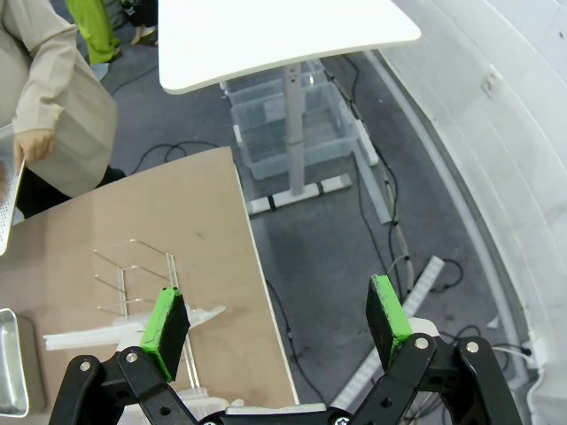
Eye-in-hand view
1. Roughly how much farther back than the rack at x=142, y=282 is pixel x=327, y=259? No need to be exact. Write numbers in words.
One hundred three centimetres
2. In terms of distance from the camera, does pixel x=539, y=320 exceed pixel x=166, y=191? Answer yes or no.
Yes
3. Depth of pixel x=431, y=131 from the viewer? No need to be exact. Write numbers in words.
One hundred sixty-six centimetres
4. Give me the depth of pixel x=485, y=321. No need to be exact. Write numbers in words.
One hundred twenty-seven centimetres
5. Pixel x=281, y=392 to the rack at x=142, y=282, how far? No need to be exact. Write numbers in words.
Twenty-six centimetres
6. Pixel x=427, y=243 — depth? No need to be exact. Write numbers in words.
One hundred forty-seven centimetres
7. What depth does the camera see pixel x=281, y=392 at? No need to be exact. Write numbers in words.
Thirty-eight centimetres
